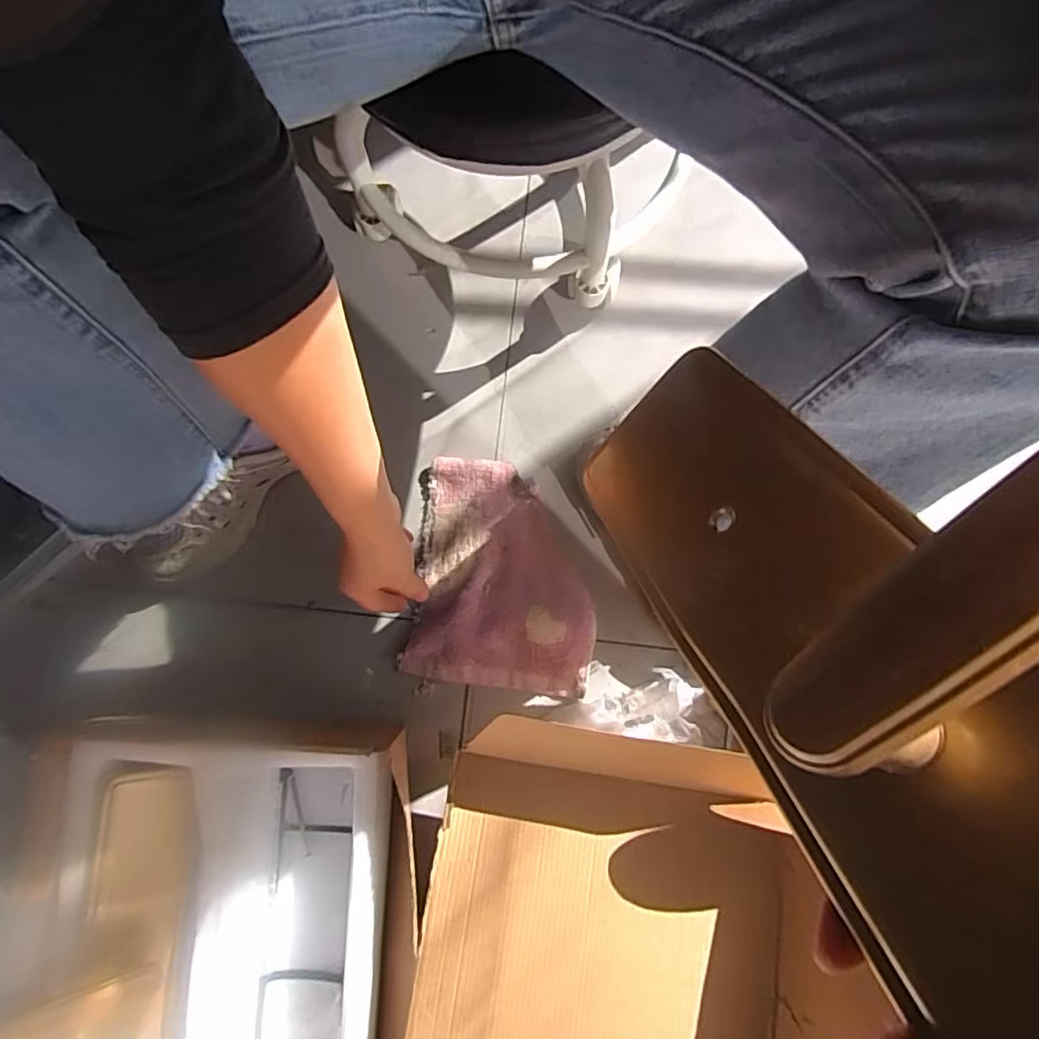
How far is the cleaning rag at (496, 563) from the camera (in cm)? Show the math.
Opposite edges: (496, 460), (496, 689)
Physical span ≈ 21.4 cm
Span in pixels = 689 − 460 = 229 px
Focal length ≈ 600 px
Distance = focal length × physical span ÷ span in pixels = 600 × 21.4 ÷ 229 = 56.1 cm
